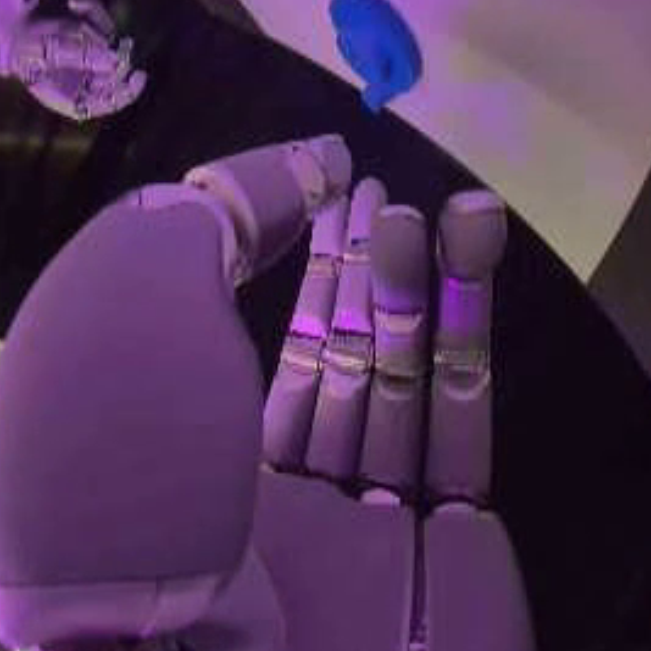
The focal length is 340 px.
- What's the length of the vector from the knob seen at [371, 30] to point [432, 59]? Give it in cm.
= 3.2
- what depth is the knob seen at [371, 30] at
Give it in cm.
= 13.3
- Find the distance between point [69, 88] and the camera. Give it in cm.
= 23.0
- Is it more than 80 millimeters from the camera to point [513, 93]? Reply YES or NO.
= YES
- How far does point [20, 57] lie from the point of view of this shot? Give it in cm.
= 17.9
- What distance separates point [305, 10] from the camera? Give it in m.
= 0.195
